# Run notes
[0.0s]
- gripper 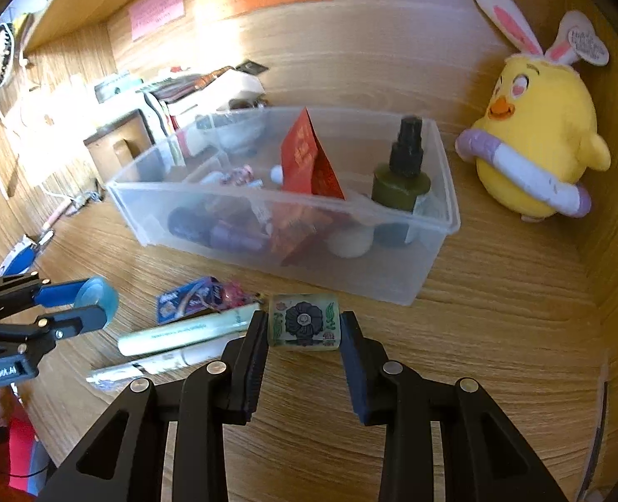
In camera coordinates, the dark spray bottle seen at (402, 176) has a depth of 15.8 cm.
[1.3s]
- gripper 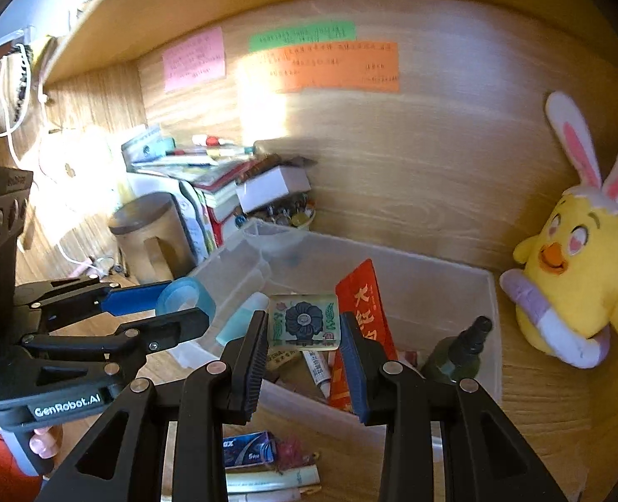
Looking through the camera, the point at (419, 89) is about 22.6 cm away.
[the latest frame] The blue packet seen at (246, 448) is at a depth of 14.8 cm.
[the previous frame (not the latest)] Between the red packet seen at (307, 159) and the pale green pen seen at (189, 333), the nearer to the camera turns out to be the pale green pen.
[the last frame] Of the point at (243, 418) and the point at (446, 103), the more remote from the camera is the point at (446, 103).
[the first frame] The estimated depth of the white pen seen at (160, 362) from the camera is 12.9 cm.
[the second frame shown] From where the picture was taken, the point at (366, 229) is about 35.7 cm away.
